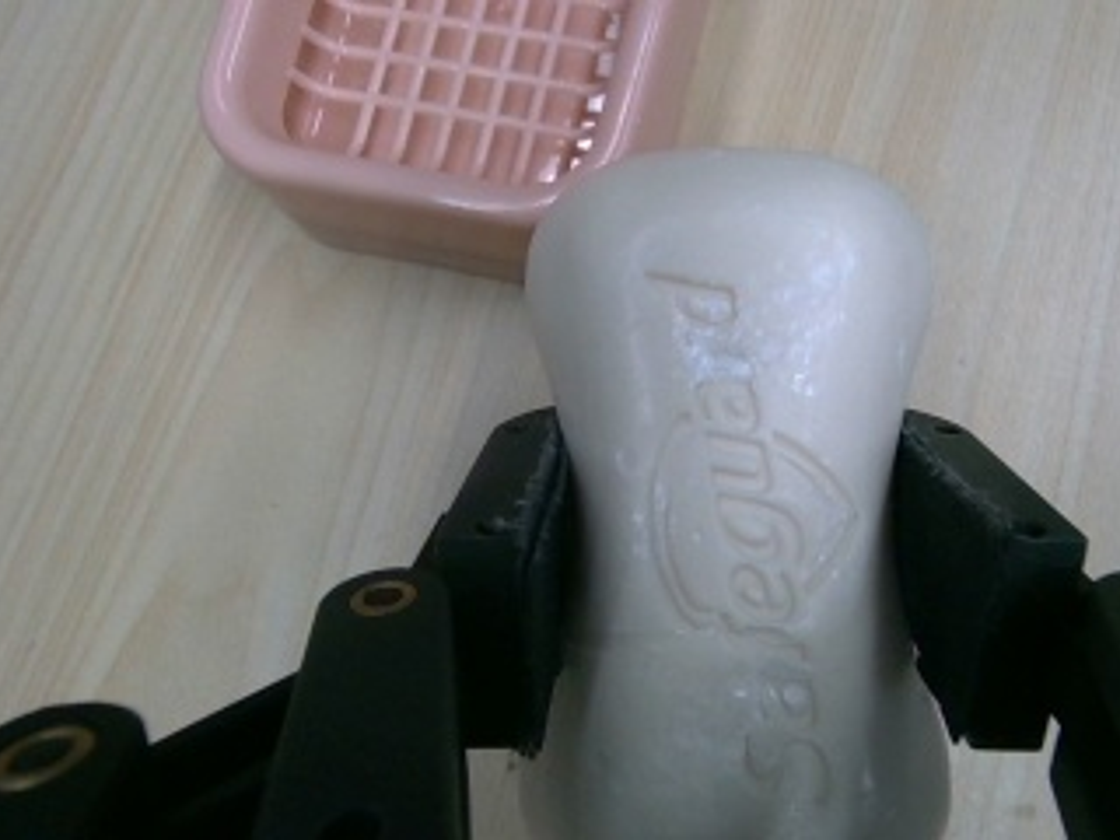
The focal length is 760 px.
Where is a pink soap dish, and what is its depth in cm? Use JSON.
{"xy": [414, 113], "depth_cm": 15.6}
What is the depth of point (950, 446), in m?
0.084
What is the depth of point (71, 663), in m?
0.160
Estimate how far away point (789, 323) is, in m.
0.077
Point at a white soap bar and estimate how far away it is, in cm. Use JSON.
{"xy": [726, 281], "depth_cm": 7.7}
